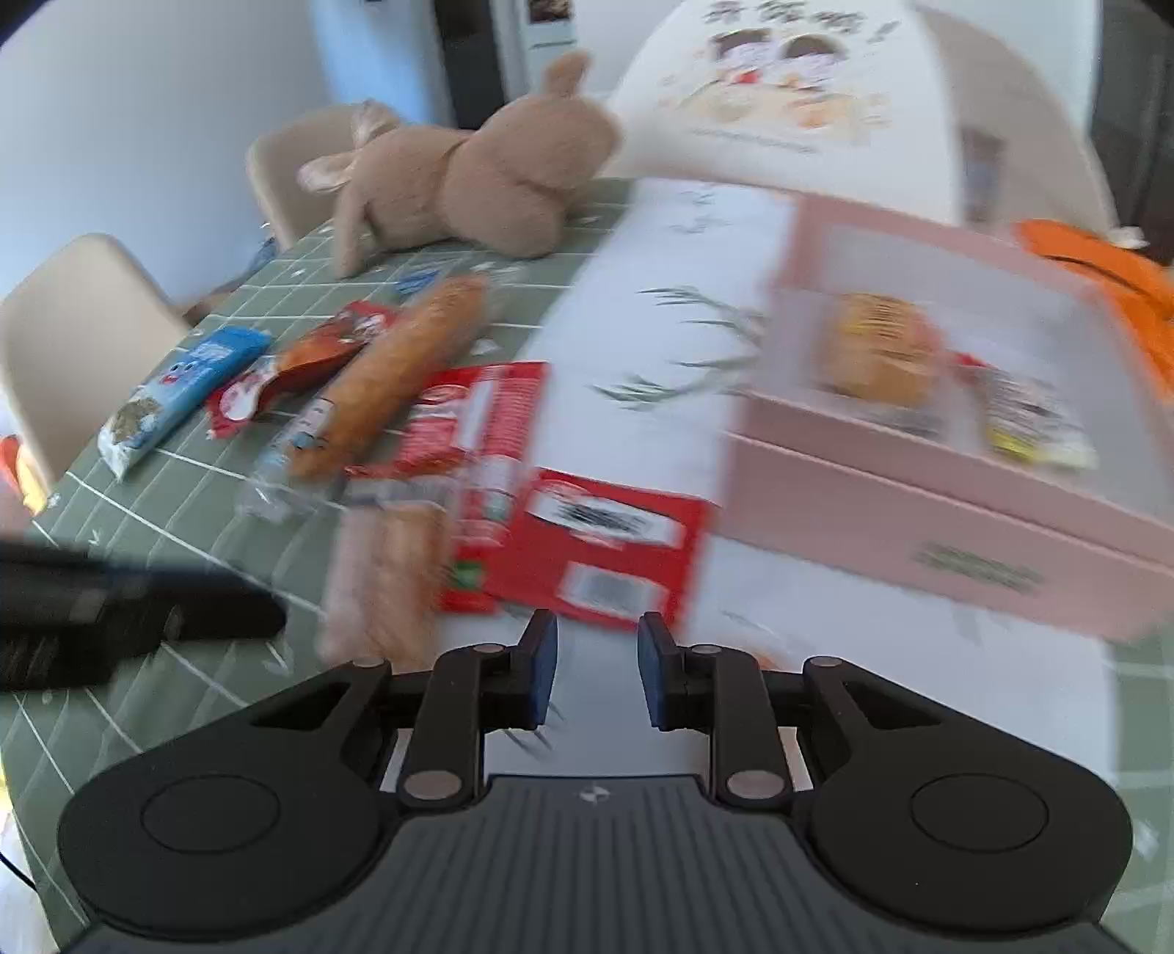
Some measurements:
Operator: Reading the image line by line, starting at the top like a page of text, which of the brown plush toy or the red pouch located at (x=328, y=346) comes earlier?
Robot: the brown plush toy
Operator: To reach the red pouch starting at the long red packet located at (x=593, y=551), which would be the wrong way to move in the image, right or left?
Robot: right
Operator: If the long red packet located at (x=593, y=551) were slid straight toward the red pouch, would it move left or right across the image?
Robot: left
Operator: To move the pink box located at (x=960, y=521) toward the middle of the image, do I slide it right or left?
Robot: left
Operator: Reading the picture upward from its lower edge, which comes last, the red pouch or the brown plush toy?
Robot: the brown plush toy
